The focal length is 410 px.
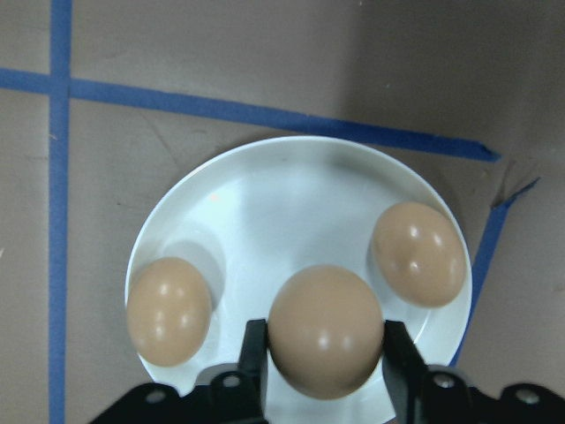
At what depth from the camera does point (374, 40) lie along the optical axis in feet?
0.65

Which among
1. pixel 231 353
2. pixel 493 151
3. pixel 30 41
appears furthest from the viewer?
pixel 231 353

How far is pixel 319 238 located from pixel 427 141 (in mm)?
76

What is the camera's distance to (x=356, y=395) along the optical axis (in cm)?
25.1

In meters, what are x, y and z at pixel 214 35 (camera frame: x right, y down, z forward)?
(-0.034, -0.084, 0.195)

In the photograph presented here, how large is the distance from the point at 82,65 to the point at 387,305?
0.667 feet

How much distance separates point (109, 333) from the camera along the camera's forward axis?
0.785ft

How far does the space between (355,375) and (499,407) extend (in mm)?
44

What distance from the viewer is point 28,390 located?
250 mm

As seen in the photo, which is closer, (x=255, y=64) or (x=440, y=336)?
(x=255, y=64)

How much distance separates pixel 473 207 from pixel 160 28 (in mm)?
186

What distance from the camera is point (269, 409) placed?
0.822 ft

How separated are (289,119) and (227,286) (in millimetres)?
97

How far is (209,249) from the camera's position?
220 mm

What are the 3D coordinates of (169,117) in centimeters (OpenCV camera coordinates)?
(-5.9, -4.7, 20.5)

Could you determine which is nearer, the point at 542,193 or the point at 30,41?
the point at 30,41

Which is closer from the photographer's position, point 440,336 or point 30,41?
point 30,41

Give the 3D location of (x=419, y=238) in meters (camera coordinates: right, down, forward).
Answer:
(0.063, 0.012, 0.194)

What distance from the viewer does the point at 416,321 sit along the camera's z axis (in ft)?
0.78

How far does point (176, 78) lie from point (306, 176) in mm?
80

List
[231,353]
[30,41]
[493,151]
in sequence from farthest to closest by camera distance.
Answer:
[231,353]
[493,151]
[30,41]

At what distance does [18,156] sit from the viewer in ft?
0.68

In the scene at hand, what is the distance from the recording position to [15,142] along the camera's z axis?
0.677 feet
